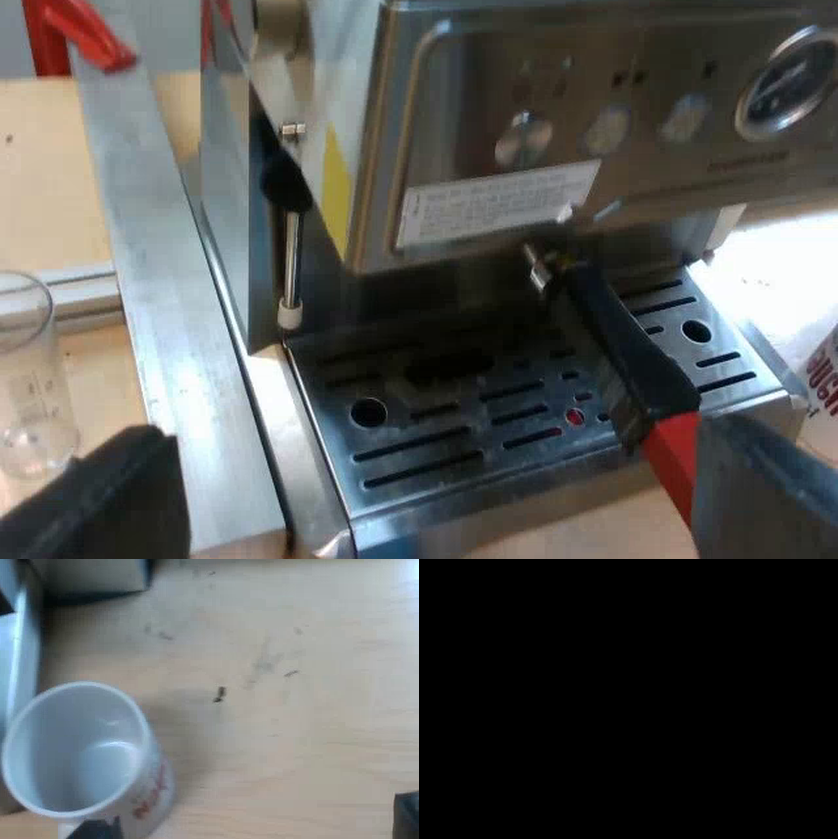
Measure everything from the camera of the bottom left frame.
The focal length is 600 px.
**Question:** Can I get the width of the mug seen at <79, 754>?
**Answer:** 0.080 m.

